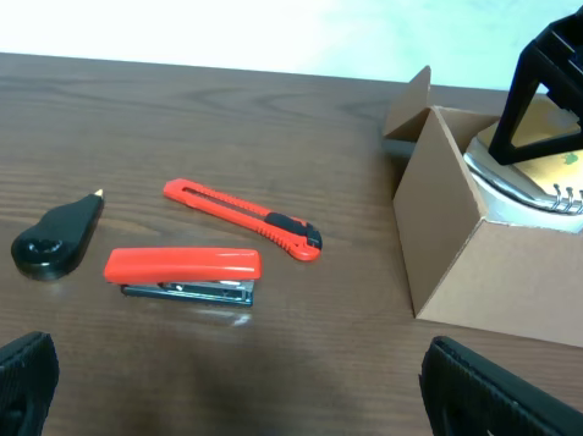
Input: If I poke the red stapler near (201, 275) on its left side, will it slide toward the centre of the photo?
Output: yes
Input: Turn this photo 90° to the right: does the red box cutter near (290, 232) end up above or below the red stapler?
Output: below
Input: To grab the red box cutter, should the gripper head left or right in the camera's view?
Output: right
